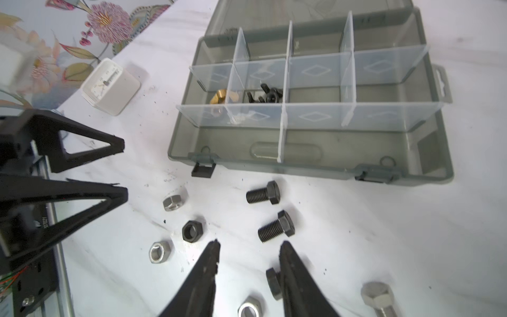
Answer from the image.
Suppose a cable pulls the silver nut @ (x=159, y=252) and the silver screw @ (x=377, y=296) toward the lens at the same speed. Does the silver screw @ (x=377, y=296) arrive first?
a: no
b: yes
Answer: b
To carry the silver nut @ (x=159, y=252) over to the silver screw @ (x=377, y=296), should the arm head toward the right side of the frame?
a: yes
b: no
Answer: a
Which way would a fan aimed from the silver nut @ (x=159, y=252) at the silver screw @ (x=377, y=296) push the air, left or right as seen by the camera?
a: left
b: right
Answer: b
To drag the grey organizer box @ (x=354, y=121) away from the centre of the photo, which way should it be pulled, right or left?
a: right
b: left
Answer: a
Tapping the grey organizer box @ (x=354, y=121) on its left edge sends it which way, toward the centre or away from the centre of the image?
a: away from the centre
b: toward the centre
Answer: a
